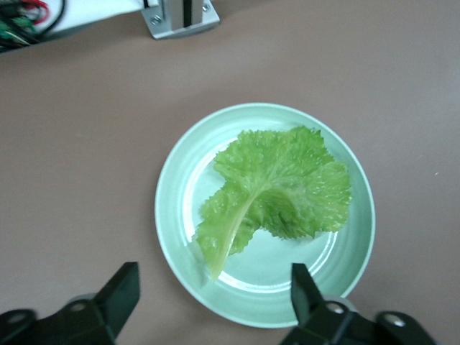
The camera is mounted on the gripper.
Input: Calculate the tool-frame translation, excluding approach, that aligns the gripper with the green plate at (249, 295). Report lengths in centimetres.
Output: right by 2.5 cm, then down by 4.2 cm
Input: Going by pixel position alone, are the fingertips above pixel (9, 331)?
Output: yes
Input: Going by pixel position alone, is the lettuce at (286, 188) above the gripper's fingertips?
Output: yes
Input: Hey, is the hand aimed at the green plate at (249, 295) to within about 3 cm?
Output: no
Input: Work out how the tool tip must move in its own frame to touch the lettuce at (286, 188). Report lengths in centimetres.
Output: right by 5.7 cm, then up by 4.4 cm, then forward by 8.1 cm
